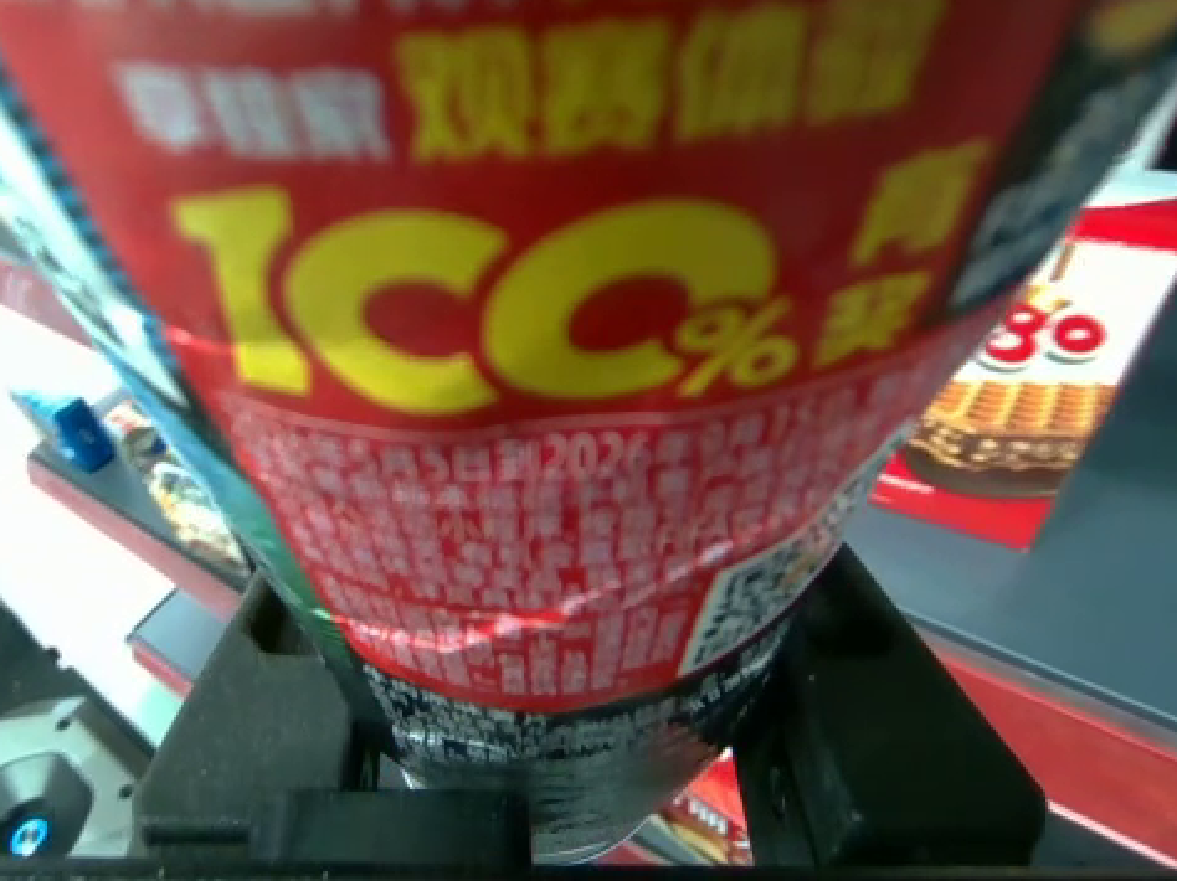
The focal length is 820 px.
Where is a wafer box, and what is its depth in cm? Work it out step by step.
Pixel: (999, 442)
Edges: (947, 525), (1156, 172)
Size in pixels = √((1156 - 947)² + (525 - 172)²) = 410 px
Real size ≈ 13.5 cm
Depth = focal length · real size / size in pixels = 820 · 13.5 / 410 = 27.0 cm
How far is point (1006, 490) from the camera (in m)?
0.285
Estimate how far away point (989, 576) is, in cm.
29.5
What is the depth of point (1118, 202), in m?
0.219
